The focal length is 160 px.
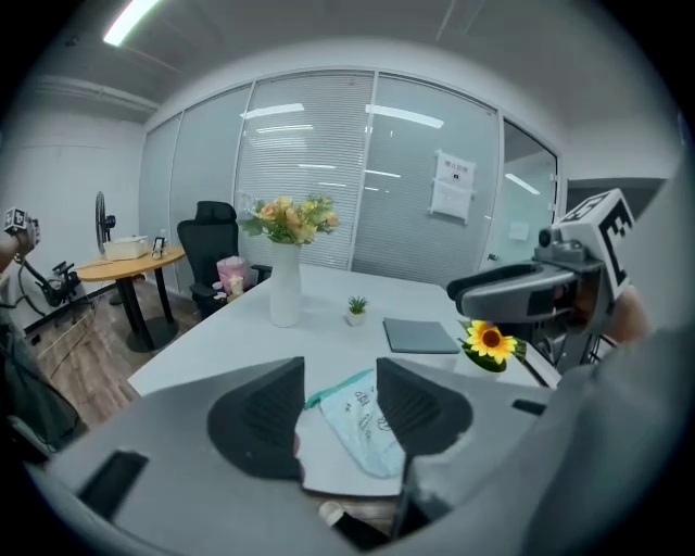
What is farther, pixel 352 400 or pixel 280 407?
pixel 352 400

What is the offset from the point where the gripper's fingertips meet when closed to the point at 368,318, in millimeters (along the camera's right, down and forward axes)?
(68, 87, 435)

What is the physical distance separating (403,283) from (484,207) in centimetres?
99.2

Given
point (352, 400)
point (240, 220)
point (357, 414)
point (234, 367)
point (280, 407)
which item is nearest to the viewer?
point (280, 407)

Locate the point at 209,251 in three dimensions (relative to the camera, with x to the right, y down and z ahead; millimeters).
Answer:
(-1014, -194, 1000)

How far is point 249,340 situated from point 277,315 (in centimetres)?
10.1

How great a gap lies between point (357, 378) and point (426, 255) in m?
1.158

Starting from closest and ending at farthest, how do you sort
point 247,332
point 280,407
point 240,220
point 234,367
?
point 280,407 < point 234,367 < point 240,220 < point 247,332

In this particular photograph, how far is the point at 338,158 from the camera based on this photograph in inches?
41.10

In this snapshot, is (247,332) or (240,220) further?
(247,332)

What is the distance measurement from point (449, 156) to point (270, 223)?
4.523 ft

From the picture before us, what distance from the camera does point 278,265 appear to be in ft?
1.302

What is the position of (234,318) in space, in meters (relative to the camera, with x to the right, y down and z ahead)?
(-0.338, 0.124, 0.432)

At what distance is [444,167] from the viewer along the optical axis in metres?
0.981

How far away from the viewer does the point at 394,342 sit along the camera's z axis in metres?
0.423

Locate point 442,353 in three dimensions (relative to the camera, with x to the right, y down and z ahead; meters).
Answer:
(0.270, 0.214, 0.399)

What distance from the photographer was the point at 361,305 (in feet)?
1.615

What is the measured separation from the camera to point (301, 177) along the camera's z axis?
1.107 m

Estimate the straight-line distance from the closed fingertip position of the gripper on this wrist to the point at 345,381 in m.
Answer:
0.238

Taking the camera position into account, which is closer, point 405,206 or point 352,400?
point 352,400

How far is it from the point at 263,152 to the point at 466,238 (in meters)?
1.783

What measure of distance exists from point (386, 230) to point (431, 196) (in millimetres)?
438

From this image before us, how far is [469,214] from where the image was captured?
42.18 inches

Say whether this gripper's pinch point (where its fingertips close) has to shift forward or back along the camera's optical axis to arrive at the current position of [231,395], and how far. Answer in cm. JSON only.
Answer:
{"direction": "back", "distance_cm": 6.6}

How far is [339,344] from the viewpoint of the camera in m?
0.408

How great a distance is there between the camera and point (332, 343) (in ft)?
1.338

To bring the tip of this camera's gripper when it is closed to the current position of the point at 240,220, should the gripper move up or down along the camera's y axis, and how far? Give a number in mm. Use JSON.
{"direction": "up", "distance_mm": 185}
